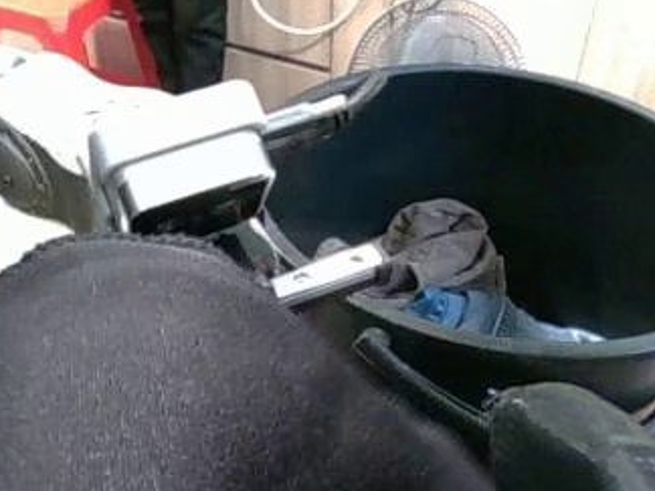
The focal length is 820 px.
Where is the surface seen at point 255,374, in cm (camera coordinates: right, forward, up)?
(-1.1, 12.1, -2.0)

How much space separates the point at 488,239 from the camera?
25.47 inches

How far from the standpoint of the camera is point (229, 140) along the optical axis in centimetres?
23.1

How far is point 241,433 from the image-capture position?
0.355 feet

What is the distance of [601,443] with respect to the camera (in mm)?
78

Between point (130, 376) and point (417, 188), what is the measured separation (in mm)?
549

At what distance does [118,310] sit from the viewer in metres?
0.126

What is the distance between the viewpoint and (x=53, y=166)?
0.301 meters

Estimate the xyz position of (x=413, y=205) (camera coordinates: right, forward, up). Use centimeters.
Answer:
(6.6, 65.2, 2.9)

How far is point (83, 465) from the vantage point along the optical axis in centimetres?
9.6

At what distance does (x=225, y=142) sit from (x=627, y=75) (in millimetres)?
1223

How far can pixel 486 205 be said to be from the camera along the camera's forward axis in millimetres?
642

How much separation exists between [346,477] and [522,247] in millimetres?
547

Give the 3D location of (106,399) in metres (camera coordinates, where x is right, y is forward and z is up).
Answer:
(-0.030, 0.106, -0.021)

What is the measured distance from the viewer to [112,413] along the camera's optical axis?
0.104m
